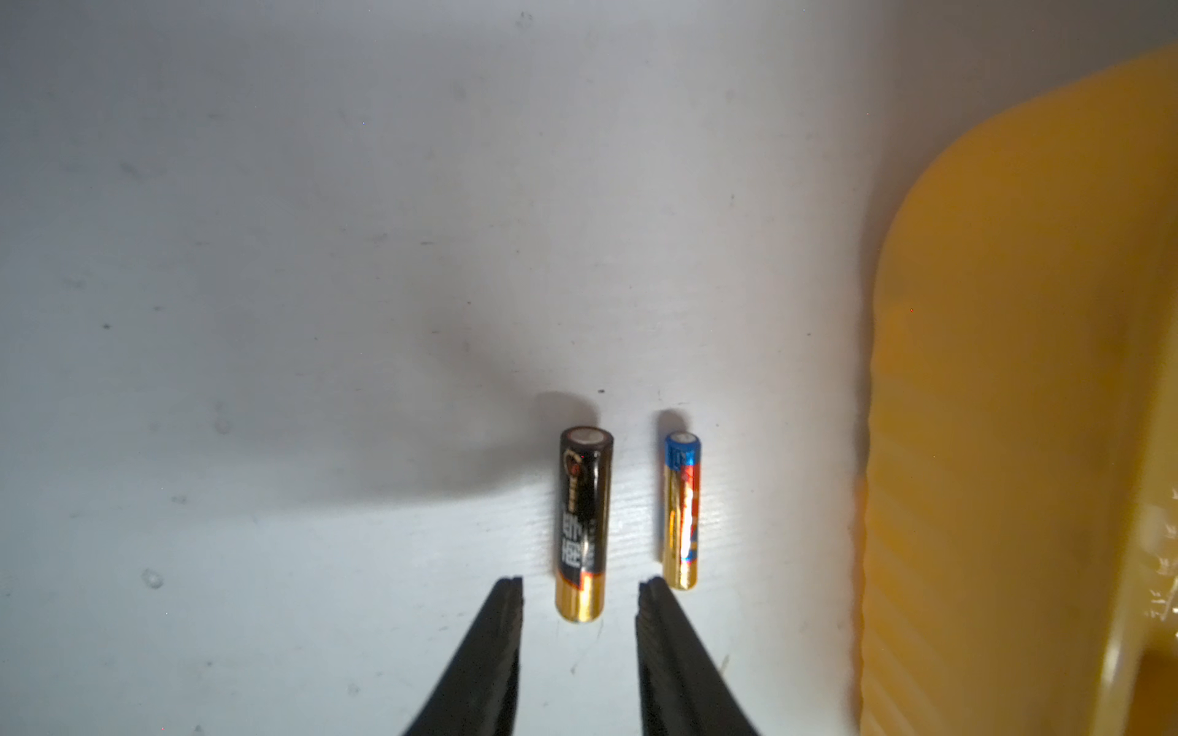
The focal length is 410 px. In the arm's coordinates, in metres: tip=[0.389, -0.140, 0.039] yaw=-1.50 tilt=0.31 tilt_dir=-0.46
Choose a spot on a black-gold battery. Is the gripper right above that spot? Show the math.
Black-gold battery: at (586, 443)
Going straight down, the gripper lands at: (576, 557)
Error right in the image ≈ 0.003 m
Error up in the image ≈ 0.029 m
Image right, in the arm's axes = (cos(yaw), sin(yaw)) = (cos(-1.50), sin(-1.50)) = (0.071, -0.997)
Image up, in the arm's axes = (-sin(yaw), cos(yaw)) = (0.997, 0.071)
Move = error right * image right + error up * image up = 0.003 * (0.071, -0.997) + 0.029 * (0.997, 0.071) = (0.029, -0.001) m
Goal = tip + move = (0.389, -0.140) + (0.029, -0.001) = (0.418, -0.141) m
Length of the move = sqrt(0.029^2 + (-0.001)^2) = 0.029 m
Lined up (within 0.02 m)? 0.029 >= 0.02, so no
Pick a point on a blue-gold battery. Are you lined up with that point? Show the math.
Blue-gold battery: at (681, 466)
Going straight down, the gripper lands at: (576, 557)
Error right in the image ≈ 0.029 m
Error up in the image ≈ 0.020 m
Image right, in the arm's axes = (cos(yaw), sin(yaw)) = (cos(-1.50), sin(-1.50)) = (0.071, -0.997)
Image up, in the arm's axes = (-sin(yaw), cos(yaw)) = (0.997, 0.071)
Move = error right * image right + error up * image up = 0.029 * (0.071, -0.997) + 0.020 * (0.997, 0.071) = (0.022, -0.027) m
Goal = tip + move = (0.389, -0.140) + (0.022, -0.027) = (0.411, -0.167) m
Length of the move = sqrt(0.022^2 + (-0.027)^2) = 0.035 m
Lined up (within 0.02 m)? 0.035 >= 0.02, so no
